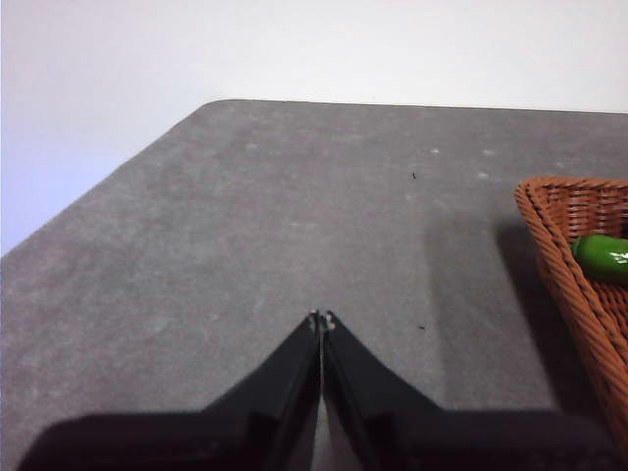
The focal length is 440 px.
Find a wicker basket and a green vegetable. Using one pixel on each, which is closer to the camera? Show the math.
Wicker basket: pixel (563, 208), depth ≈ 35.1 cm
Green vegetable: pixel (601, 254), depth ≈ 31.5 cm
Comparison: 31.5 < 35.1
Answer: green vegetable
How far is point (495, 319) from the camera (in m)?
0.307
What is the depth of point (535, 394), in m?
0.254
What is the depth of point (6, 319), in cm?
30.7
